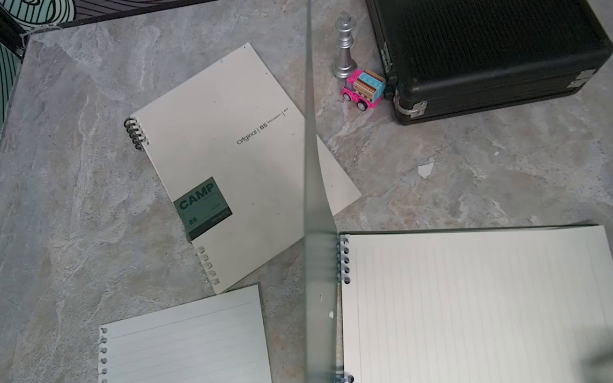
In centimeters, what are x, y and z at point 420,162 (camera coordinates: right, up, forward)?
(12.9, 3.0, 36.2)

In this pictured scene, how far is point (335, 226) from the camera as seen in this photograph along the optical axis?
0.347 meters

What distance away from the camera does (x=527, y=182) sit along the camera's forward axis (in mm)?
340

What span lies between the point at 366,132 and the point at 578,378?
0.988 ft

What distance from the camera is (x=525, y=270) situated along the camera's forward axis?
0.305m

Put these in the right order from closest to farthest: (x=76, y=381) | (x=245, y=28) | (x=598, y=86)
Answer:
(x=76, y=381)
(x=598, y=86)
(x=245, y=28)

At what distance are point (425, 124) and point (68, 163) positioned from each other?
0.457 m

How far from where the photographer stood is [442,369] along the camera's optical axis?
27.8cm

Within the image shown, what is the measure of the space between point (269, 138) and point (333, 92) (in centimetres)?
10.2

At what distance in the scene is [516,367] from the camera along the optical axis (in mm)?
273

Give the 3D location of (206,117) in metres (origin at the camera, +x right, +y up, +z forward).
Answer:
(-0.130, 0.087, 0.416)

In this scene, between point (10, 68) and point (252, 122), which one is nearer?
point (252, 122)

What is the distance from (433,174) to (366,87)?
0.396 feet

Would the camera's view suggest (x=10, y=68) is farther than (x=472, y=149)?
Yes

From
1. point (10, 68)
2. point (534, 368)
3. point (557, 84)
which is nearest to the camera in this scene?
point (534, 368)

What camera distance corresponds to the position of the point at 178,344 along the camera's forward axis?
12.27 inches

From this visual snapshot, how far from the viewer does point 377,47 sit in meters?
0.433

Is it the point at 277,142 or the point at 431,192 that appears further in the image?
the point at 277,142

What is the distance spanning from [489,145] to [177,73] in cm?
41.3

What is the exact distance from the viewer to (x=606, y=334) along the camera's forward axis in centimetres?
27.6

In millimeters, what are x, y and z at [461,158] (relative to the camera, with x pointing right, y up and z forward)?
(175, 33, 359)

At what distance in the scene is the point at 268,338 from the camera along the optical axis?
1.000 feet

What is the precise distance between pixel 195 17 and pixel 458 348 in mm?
536
